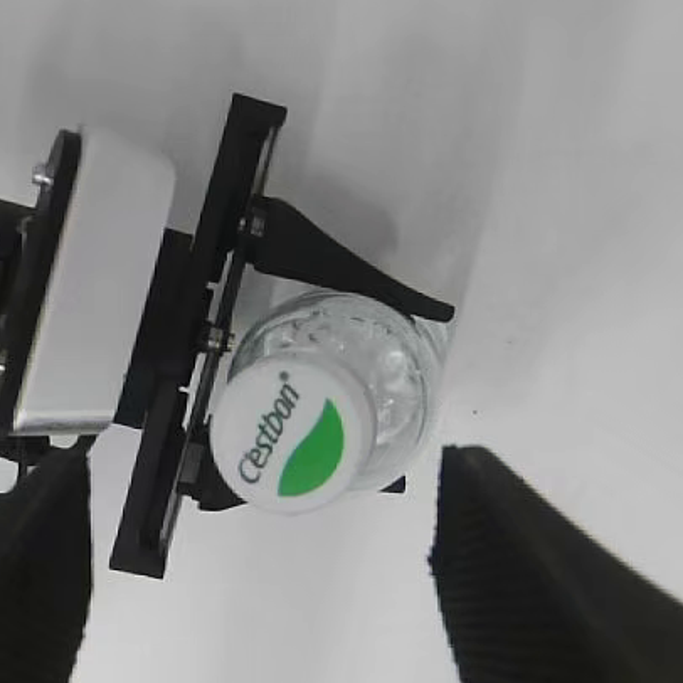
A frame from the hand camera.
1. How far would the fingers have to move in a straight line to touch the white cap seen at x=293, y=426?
roughly 37 mm
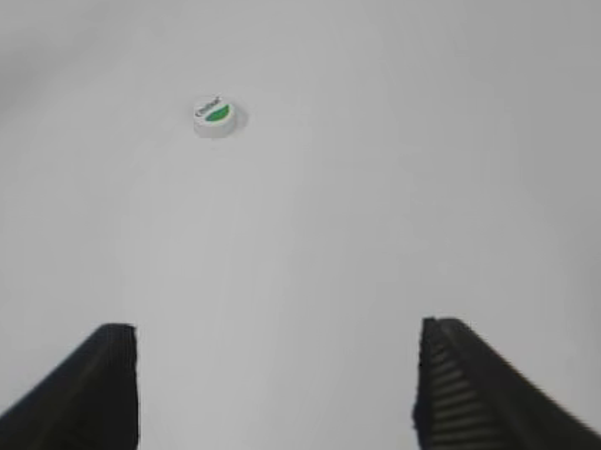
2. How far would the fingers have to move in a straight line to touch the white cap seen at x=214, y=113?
roughly 376 mm
